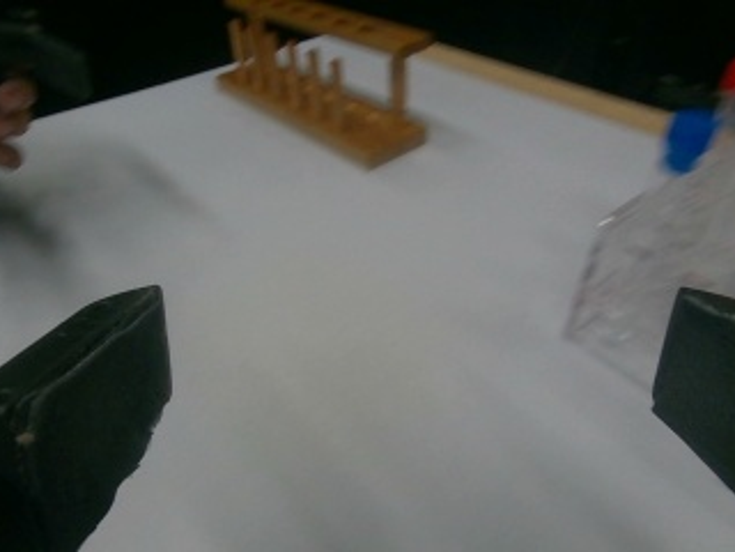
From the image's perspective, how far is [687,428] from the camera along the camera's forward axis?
0.271 ft

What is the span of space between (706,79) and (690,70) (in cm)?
6.8

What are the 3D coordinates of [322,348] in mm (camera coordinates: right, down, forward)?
(-23, 37, 259)

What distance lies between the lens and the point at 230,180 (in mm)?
388

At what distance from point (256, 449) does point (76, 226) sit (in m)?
0.231

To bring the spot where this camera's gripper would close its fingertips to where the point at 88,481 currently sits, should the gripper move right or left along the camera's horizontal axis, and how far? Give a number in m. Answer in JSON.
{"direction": "left", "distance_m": 0.043}

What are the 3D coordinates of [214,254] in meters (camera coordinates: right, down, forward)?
(-0.098, -0.014, 0.319)

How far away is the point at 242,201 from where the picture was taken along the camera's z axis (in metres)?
0.365

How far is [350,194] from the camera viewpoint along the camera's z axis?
367mm

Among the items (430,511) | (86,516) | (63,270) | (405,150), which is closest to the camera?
(86,516)

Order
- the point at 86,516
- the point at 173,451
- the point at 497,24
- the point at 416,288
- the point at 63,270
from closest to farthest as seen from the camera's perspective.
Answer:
the point at 86,516 < the point at 173,451 < the point at 416,288 < the point at 63,270 < the point at 497,24

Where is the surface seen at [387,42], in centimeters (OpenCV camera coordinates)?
(1.4, -16.8, 35.9)

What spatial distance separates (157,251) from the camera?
1.061 ft

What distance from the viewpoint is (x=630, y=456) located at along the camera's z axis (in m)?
0.209

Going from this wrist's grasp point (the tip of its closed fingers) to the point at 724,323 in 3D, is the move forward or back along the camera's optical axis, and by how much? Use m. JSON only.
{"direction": "back", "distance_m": 0.037}

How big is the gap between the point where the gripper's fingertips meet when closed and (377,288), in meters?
0.179

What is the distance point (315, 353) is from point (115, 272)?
0.147 meters

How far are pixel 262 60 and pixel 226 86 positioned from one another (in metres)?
0.062

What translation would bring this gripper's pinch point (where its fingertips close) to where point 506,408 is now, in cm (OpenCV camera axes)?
(5.6, 5.4, 11.6)

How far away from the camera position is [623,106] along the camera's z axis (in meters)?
0.507

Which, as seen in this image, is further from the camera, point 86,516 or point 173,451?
point 173,451

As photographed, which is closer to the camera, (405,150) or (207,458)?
(207,458)

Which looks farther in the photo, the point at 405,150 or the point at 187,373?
the point at 405,150

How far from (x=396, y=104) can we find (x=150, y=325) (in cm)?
35.4

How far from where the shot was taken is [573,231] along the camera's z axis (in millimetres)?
326

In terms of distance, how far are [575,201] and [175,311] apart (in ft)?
0.897

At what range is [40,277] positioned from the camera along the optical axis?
1.009 ft
